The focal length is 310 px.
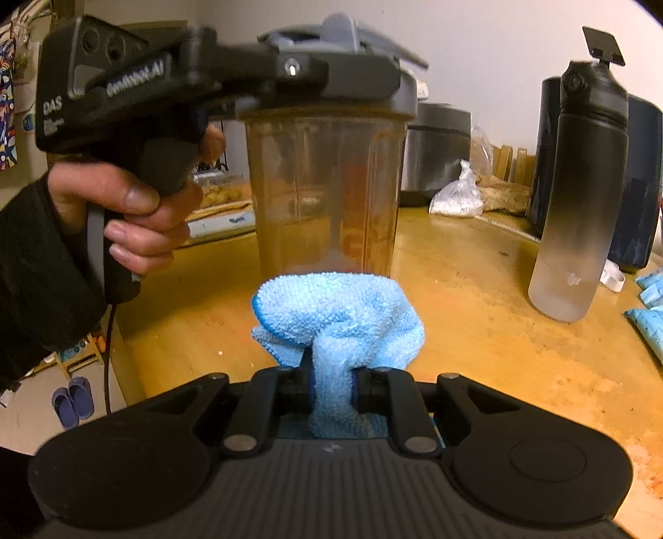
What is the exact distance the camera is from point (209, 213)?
0.52 meters

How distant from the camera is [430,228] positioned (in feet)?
1.51

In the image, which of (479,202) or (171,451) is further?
(479,202)

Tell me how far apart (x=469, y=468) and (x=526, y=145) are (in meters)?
0.97

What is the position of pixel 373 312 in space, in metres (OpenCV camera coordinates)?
(0.017, 0.013, 0.118)

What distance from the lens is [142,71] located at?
0.207 ft

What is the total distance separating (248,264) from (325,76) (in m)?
0.27

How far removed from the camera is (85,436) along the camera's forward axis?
0.04 metres

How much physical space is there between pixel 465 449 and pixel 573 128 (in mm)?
271

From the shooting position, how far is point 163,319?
246mm

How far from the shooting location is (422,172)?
0.53m

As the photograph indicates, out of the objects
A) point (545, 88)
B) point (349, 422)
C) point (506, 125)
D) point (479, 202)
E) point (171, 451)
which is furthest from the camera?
point (506, 125)

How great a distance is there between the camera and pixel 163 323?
9.47 inches

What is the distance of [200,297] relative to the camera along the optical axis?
0.920 ft

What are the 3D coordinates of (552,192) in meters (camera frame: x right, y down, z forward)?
(0.205, -0.081, 0.221)

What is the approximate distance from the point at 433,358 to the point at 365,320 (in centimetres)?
12.1

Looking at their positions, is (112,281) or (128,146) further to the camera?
(112,281)

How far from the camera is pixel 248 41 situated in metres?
1.44

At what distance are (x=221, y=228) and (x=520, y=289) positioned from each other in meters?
0.41

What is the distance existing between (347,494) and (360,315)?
76mm

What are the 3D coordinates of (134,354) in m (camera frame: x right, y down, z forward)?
(-0.155, 0.059, 0.204)

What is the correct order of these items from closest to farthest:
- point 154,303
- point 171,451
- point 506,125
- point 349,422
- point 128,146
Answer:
point 171,451, point 349,422, point 128,146, point 154,303, point 506,125

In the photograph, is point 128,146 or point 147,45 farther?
point 128,146
